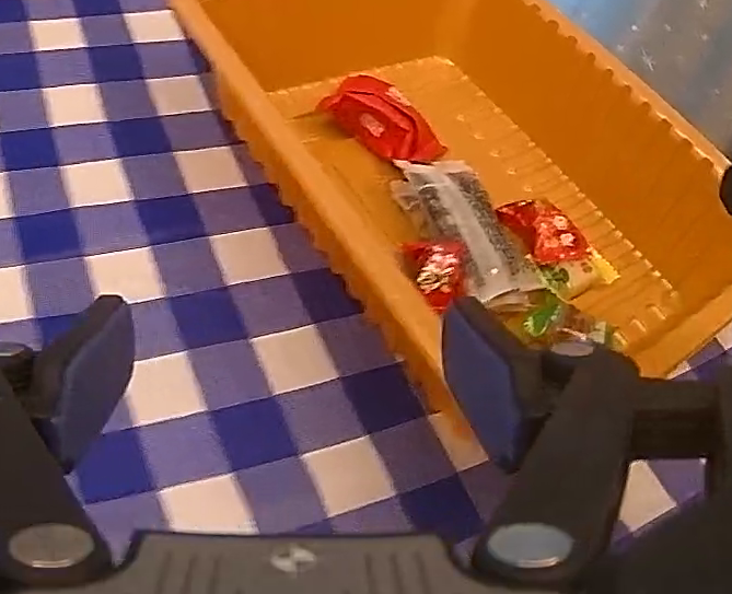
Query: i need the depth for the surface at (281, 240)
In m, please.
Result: Somewhere near 0.369 m.
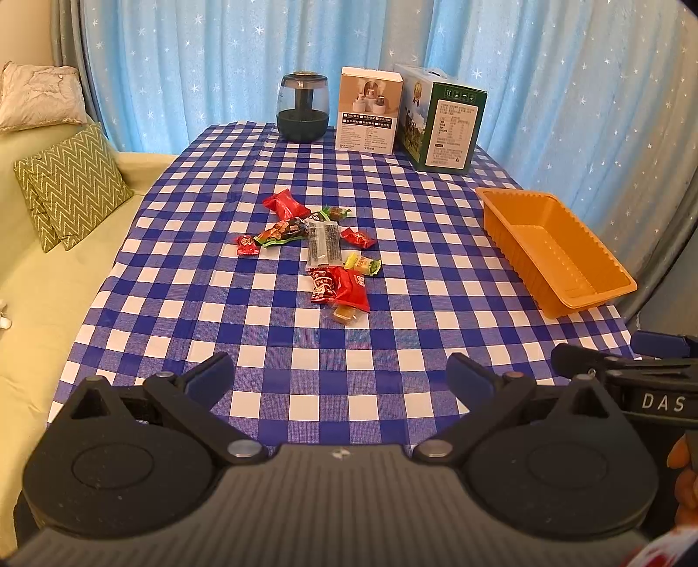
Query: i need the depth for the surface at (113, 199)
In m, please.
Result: Somewhere near 1.015 m.
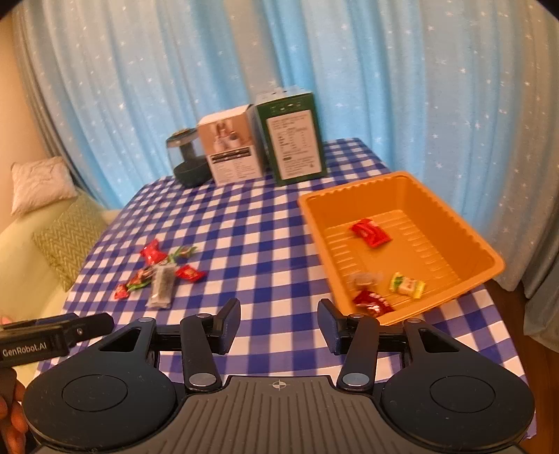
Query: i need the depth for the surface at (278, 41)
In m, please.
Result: Somewhere near 0.657 m.
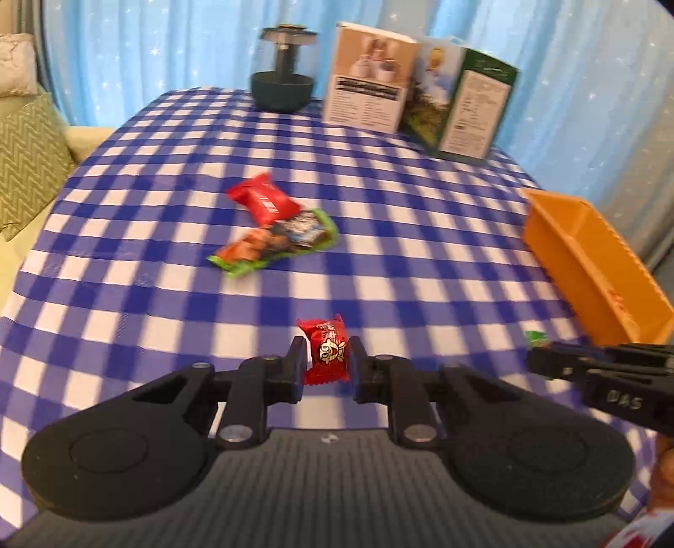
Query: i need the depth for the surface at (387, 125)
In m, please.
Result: Somewhere near 0.524 m.
